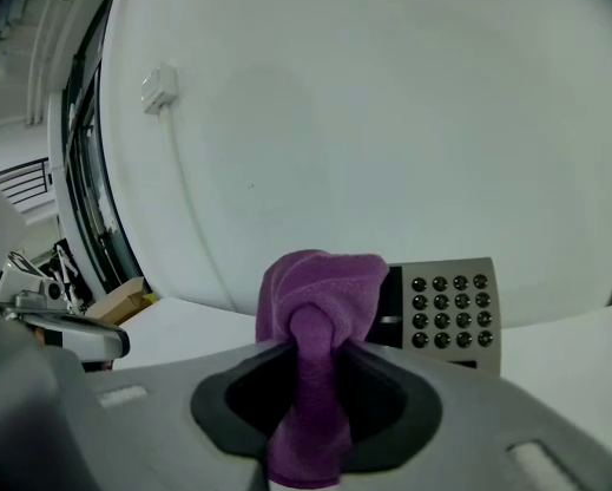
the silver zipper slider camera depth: Can't see any silver zipper slider
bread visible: No
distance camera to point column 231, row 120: 252 mm
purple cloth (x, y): column 317, row 307
